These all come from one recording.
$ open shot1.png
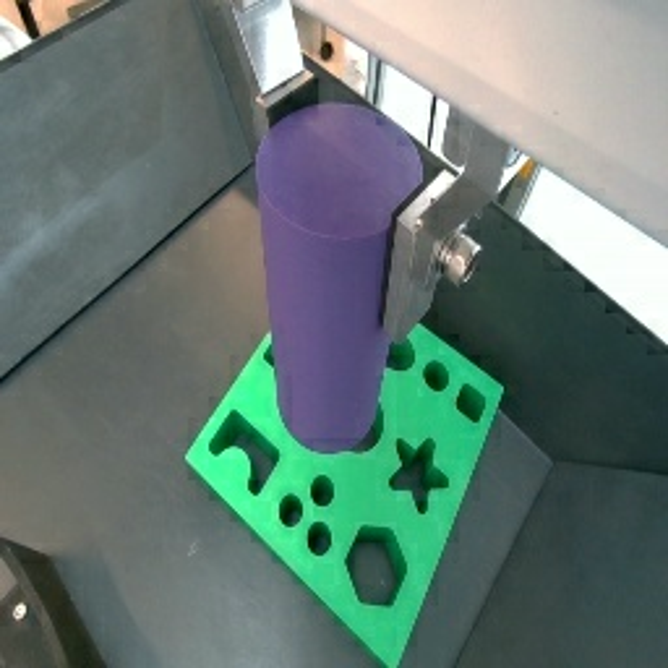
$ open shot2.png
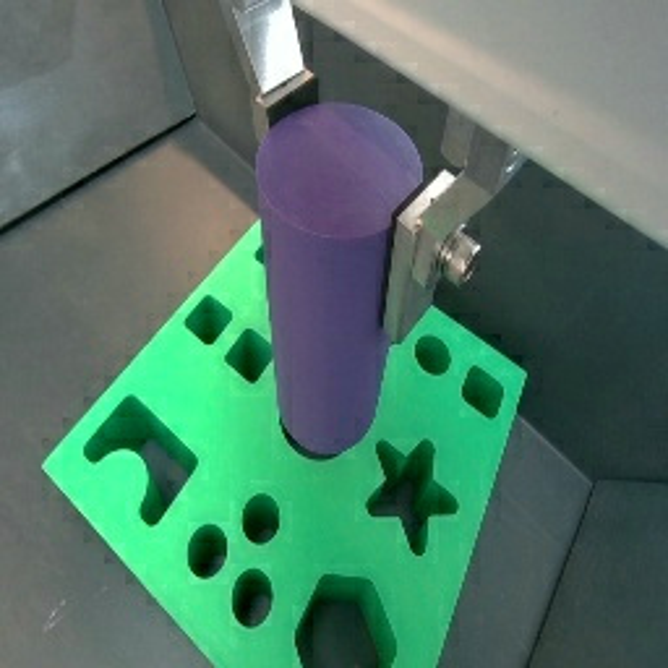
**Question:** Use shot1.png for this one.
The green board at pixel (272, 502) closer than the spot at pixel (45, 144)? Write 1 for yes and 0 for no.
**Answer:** 1

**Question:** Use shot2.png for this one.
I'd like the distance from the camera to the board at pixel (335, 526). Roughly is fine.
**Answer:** 236 millimetres

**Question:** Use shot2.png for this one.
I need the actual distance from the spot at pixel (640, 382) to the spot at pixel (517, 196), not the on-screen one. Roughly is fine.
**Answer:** 125 millimetres

